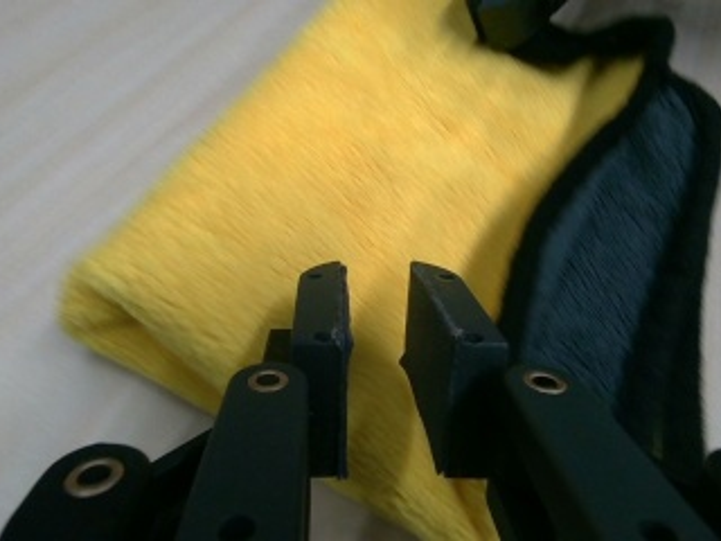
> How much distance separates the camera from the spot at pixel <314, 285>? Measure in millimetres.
93 millimetres.
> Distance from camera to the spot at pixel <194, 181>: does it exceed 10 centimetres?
Yes.
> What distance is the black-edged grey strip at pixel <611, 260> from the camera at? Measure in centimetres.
15.4 centimetres.
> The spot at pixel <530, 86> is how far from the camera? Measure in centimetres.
19.2 centimetres.
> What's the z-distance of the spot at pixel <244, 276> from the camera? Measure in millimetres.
115 millimetres.
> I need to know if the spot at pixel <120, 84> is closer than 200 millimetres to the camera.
Yes.
